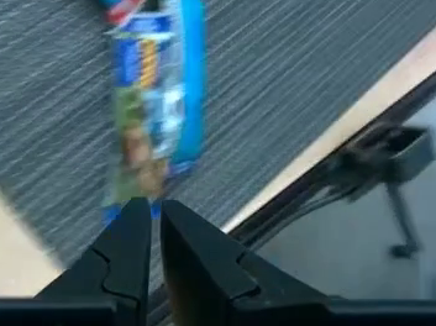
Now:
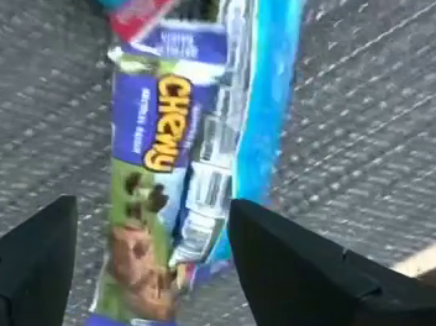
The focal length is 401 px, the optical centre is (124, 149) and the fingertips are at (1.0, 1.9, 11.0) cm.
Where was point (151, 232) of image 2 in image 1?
[144, 132]
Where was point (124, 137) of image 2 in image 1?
[121, 74]
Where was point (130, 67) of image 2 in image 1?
[121, 37]
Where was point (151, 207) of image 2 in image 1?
[141, 117]
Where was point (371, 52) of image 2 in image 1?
[238, 37]
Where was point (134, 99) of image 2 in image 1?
[124, 52]
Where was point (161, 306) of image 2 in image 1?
[153, 191]
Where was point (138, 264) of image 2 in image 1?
[139, 154]
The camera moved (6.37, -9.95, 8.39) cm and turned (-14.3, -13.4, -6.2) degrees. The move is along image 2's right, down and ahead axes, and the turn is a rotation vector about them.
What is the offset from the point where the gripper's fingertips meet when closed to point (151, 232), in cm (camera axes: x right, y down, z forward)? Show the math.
In image 1: (144, 132)
Lens distortion: small
Without the rotation = (144, 132) rotated by (14.3, 13.4, 6.2) degrees = (252, 33)
Disparity in y = 33 - 232 = -199 px
Pixels from centre = 33 - 149 = -116 px
Depth = (focal length * move down - pixels from centre * move ahead) / disparity = (401 * (-9.95) - (-116) * 8.39) / (-199) = (-3989.95 - (-973.24)) / (-199) = -3016.71 / (-199) = 15.2 cm
Right of the camera = (x - centre x) * depth / focal length = (151 - 124) * 15.2 / 401 = 1.0 cm
Down from the camera = (y - centre y) * depth / focal length = (232 - 149) * 15.2 / 401 = 3.1 cm
Offset = (right, down, depth) - fingertips = (1.0, 3.1, 15.2) - (1.0, 1.9, 11.0) = (0.0, 1.2, 4.2) cm
Between the fingers? no
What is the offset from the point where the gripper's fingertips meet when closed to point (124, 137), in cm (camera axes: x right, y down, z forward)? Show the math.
In image 1: (121, 74)
Lens distortion: small
Without the rotation = (121, 74) rotated by (14.3, 13.4, 6.2) degrees = (236, -36)
Disparity in y = -36 - 137 = -173 px
Pixels from centre = -36 - 149 = -185 px
Depth = (focal length * move down - pixels from centre * move ahead) / disparity = (401 * (-9.95) - (-185) * 8.39) / (-173) = (-3989.95 - (-1552.15)) / (-173) = -2437.8 / (-173) = 14.1 cm
Right of the camera = (x - centre x) * depth / focal length = (124 - 124) * 14.1 / 401 = 0.0 cm
Down from the camera = (y - centre y) * depth / focal length = (137 - 149) * 14.1 / 401 = -0.4 cm
Offset = (right, down, depth) - fingertips = (0.0, -0.4, 14.1) - (1.0, 1.9, 11.0) = (-1.0, -2.3, 3.1) cm
Between the fingers? no
